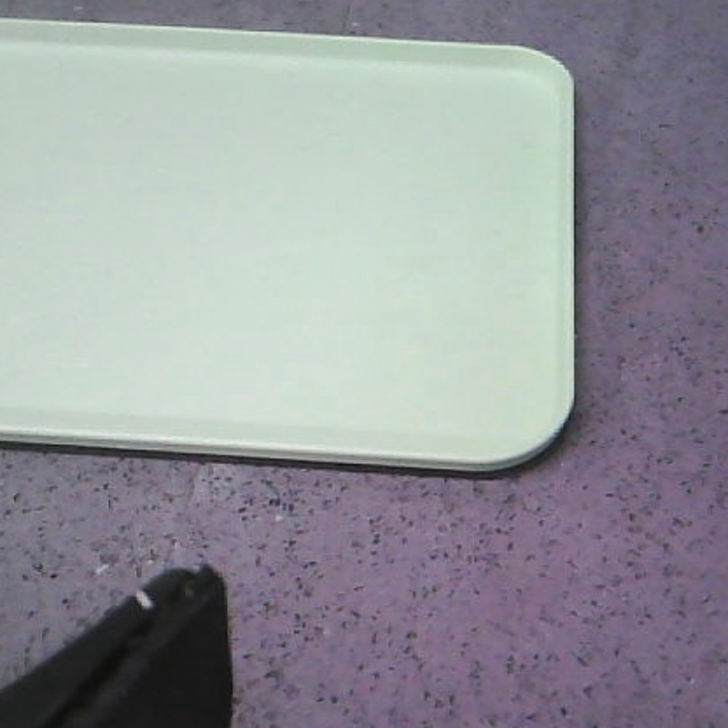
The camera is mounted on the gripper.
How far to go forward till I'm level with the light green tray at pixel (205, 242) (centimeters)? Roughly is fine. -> 27 cm
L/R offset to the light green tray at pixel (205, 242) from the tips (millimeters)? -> 121 mm left
